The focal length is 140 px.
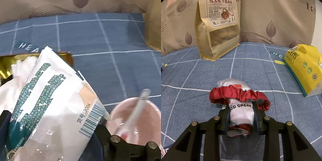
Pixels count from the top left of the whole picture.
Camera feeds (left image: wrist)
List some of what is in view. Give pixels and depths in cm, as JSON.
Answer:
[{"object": "spoon", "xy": [133, 112], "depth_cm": 18.9}, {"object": "white wipes pack", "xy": [48, 121], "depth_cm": 8.8}]

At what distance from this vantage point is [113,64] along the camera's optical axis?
12.01 inches

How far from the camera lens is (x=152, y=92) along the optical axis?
0.277m

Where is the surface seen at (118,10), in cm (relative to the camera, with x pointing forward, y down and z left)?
(41.0, -23.0, -14.1)

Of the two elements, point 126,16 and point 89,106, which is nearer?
point 89,106

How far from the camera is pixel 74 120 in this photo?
0.301 feet

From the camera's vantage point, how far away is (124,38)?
349 mm

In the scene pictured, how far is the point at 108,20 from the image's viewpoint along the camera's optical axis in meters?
0.382

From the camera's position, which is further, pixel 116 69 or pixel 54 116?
pixel 116 69

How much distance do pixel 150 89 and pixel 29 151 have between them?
0.278 m

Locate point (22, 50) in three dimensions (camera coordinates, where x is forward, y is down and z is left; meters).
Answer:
(0.314, -0.079, 0.145)

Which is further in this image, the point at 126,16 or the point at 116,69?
the point at 126,16

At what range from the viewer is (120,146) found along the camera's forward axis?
0.247ft

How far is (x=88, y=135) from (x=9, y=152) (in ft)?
0.194

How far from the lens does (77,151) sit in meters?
0.089

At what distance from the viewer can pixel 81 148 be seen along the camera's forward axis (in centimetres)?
9.0

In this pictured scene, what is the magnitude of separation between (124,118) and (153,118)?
0.049m

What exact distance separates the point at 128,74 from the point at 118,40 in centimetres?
10.6
